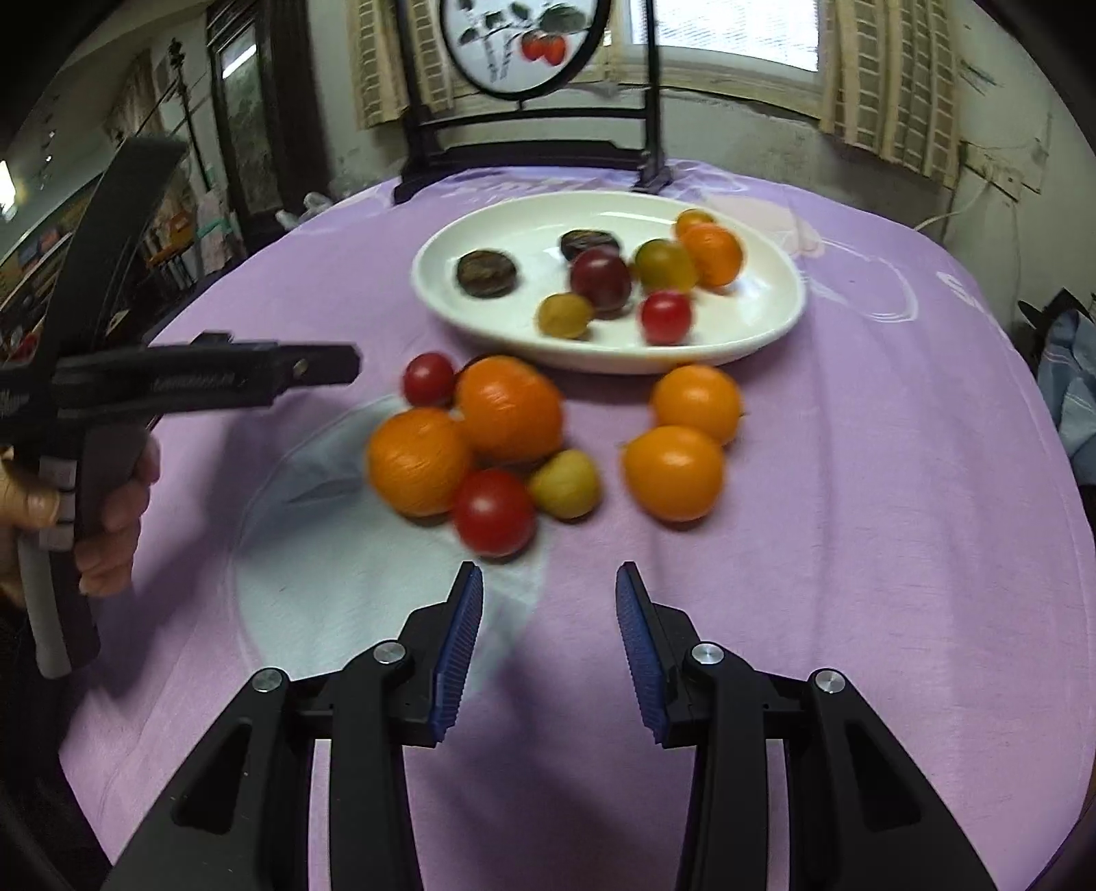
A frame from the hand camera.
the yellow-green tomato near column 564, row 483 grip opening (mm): 26
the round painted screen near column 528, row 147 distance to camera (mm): 436
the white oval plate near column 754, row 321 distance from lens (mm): 224
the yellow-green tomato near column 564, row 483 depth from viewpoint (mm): 149
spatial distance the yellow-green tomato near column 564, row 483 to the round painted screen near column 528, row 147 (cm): 51.3
